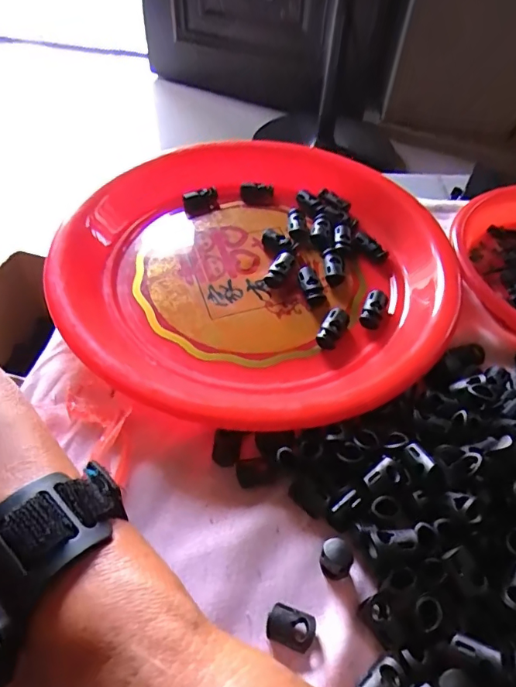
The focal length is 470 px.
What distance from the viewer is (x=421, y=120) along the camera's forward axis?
53.96 inches

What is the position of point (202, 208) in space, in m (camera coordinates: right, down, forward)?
(-0.044, -0.107, 0.374)

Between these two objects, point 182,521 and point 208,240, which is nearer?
point 182,521

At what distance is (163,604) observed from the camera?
0.149 meters

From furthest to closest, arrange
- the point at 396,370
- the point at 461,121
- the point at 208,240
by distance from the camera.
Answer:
the point at 461,121
the point at 208,240
the point at 396,370

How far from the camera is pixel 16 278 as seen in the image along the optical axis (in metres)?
0.805

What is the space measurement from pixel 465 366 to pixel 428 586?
0.129 metres

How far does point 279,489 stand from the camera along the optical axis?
0.780 feet

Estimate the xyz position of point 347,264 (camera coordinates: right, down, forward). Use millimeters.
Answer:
(62, -55, 331)

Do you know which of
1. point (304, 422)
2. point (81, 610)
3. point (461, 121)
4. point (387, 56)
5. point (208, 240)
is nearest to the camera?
point (81, 610)

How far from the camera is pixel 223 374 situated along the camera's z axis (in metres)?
0.281

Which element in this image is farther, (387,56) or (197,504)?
(387,56)

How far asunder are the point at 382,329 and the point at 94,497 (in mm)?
201

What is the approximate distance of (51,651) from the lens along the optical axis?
0.154 m

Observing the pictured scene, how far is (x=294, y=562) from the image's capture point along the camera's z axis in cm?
21.9

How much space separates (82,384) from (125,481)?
65 millimetres

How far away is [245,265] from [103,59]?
59.54 inches

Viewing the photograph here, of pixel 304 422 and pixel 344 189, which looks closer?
pixel 304 422

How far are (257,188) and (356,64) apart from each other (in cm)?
96.5

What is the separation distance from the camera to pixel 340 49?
1048 mm

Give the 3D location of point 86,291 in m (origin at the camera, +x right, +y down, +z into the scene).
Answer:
(-0.109, -0.033, 0.303)

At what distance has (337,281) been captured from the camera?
32.2cm

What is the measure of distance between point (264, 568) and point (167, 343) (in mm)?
140
